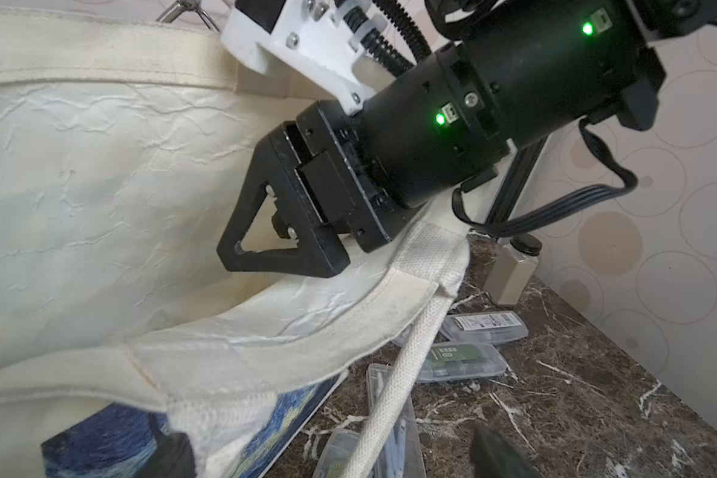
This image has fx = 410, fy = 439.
Quick one: lateral offset from the jaws to the canvas bag at (3, 162)? Roughly is fine.
Answer:
left by 6 in
What's the forward offset of the canvas bag at (3, 162) from the fingertips along the tool axis? Roughly is fine.
Answer:
5 in
